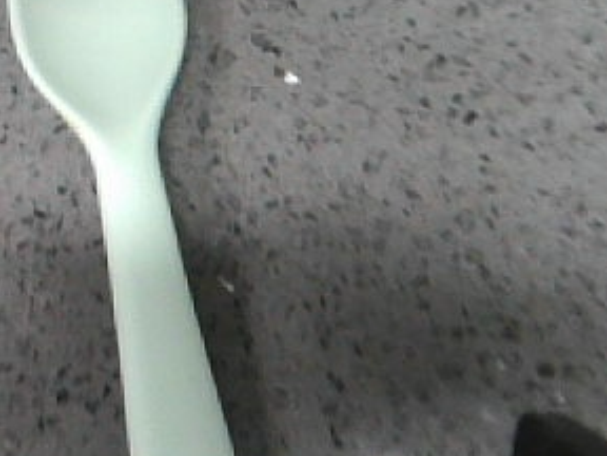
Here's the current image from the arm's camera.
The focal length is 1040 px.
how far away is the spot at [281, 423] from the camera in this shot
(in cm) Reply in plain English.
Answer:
The scene depth at the spot at [281, 423] is 20 cm.
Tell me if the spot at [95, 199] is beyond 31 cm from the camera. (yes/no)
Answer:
no
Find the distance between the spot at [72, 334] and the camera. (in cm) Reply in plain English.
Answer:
The spot at [72, 334] has a depth from the camera of 20 cm.
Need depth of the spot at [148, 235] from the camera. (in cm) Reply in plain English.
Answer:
The spot at [148, 235] is at a depth of 19 cm.
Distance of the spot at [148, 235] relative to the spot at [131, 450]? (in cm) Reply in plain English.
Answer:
The direct distance between the spot at [131, 450] and the spot at [148, 235] works out to 4 cm.
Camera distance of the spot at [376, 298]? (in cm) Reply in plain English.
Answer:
The camera is separated from the spot at [376, 298] by 21 cm.
